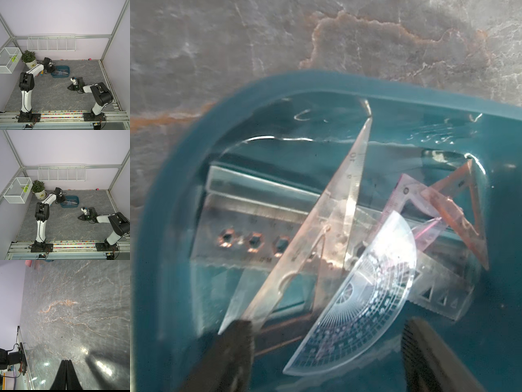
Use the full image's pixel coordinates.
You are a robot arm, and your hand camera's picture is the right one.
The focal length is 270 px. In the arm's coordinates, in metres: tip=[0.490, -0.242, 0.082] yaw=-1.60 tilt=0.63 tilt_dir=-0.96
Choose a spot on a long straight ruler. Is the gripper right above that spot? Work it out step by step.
Long straight ruler: pixel (267, 209)
Where the gripper would land: (268, 273)
Error right in the image ≈ 0.000 m
Error up in the image ≈ 0.032 m
Image right, in the arm's axes = (cos(yaw), sin(yaw)) = (cos(-1.60), sin(-1.60)) = (-0.029, -1.000)
Image up, in the arm's axes = (-sin(yaw), cos(yaw)) = (1.000, -0.029)
Move = error right × image right + error up × image up = 0.000 × (-0.029, -1.000) + 0.032 × (1.000, -0.029) = (0.032, -0.001) m
New position = tip + move = (0.490, -0.242) + (0.032, -0.001) = (0.522, -0.243) m
Length of the move = √(0.032² + (-0.001)²) = 0.032 m
Lined up (within 0.02 m)? 0.032 ≥ 0.02, so no
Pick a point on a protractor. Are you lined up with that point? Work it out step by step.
Protractor: pixel (369, 289)
Where the gripper would land: (268, 273)
Error right in the image ≈ 0.061 m
Error up in the image ≈ -0.020 m
Image right, in the arm's axes = (cos(yaw), sin(yaw)) = (cos(-1.60), sin(-1.60)) = (-0.029, -1.000)
Image up, in the arm's axes = (-sin(yaw), cos(yaw)) = (1.000, -0.029)
Move = error right × image right + error up × image up = 0.061 × (-0.029, -1.000) + (-0.020) × (1.000, -0.029) = (-0.022, -0.060) m
New position = tip + move = (0.490, -0.242) + (-0.022, -0.060) = (0.468, -0.302) m
Length of the move = √((-0.022)² + (-0.060)²) = 0.064 m
Lined up (within 0.02 m)? 0.064 ≥ 0.02, so no
